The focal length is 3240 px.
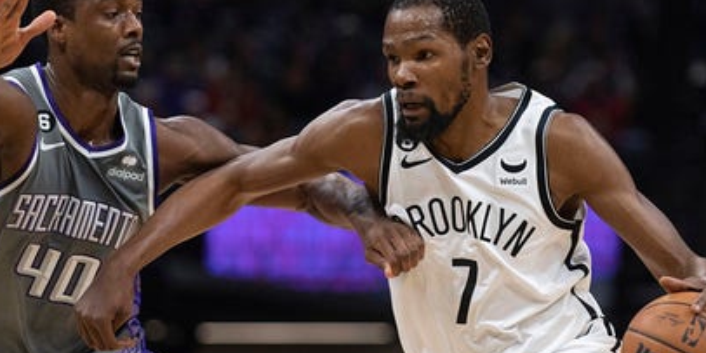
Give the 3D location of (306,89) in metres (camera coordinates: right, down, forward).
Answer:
(-0.50, -0.94, 35.13)

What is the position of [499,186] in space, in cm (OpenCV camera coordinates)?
(48, 3, 1052)

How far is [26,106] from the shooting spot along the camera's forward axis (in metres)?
10.2

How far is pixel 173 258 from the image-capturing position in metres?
32.4

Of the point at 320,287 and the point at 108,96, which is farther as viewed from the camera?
the point at 320,287

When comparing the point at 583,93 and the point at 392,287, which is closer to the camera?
the point at 392,287

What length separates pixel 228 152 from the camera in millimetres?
11356

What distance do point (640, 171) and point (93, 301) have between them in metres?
24.2

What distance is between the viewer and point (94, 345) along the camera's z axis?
395 inches

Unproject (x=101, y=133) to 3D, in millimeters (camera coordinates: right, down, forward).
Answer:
(-838, -145, 10804)

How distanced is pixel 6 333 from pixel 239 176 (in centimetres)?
100

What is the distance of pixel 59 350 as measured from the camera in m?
10.5

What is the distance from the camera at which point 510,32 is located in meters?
38.7

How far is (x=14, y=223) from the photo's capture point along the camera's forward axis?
10.4 metres

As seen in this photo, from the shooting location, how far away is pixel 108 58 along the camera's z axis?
34.6 feet

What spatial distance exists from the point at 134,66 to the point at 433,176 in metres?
1.05

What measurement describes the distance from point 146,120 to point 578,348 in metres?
1.70

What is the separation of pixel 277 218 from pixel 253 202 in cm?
2109

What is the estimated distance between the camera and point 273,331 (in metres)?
35.8

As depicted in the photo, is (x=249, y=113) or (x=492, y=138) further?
(x=249, y=113)

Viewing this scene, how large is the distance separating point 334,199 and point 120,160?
3.09ft
